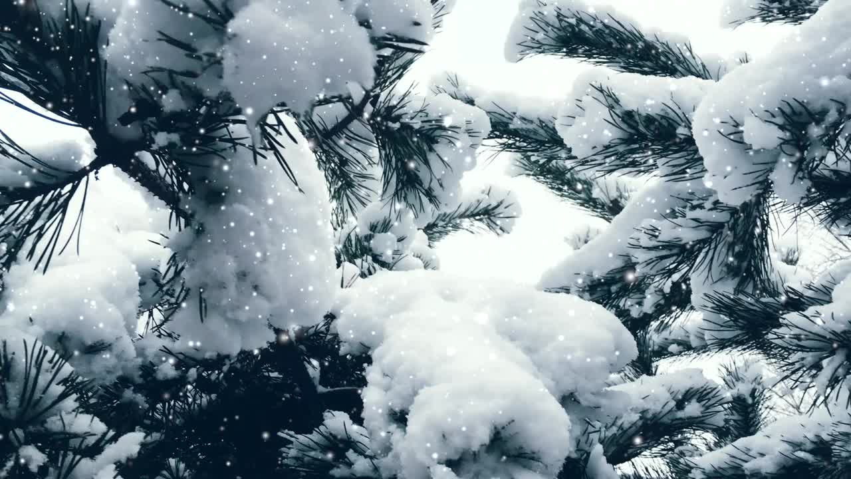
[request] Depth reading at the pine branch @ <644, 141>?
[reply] 74.1 cm
